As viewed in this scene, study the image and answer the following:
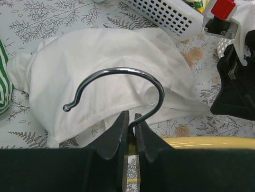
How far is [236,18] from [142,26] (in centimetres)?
21.1

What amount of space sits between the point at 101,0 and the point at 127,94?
0.192 m

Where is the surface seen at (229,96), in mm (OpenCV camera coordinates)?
(148, 0, 262)

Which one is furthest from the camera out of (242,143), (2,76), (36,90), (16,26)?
(16,26)

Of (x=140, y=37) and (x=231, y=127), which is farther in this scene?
(x=231, y=127)

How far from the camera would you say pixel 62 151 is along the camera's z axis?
0.108 feet

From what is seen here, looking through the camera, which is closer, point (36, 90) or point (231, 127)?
point (36, 90)

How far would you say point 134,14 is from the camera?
380mm

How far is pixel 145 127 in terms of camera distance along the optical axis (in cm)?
10.7

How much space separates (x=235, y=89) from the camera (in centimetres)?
23.1

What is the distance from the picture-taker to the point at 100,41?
315 mm

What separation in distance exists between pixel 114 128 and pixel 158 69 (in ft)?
0.771

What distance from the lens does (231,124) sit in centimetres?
35.6

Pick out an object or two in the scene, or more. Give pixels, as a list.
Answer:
- hanger (213, 143)
- white basket (161, 5)

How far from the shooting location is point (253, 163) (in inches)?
1.18

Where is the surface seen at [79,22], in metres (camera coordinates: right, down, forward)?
(-0.089, -0.135, 0.345)

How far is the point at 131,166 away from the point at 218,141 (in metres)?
0.170

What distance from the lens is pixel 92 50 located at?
0.312 meters
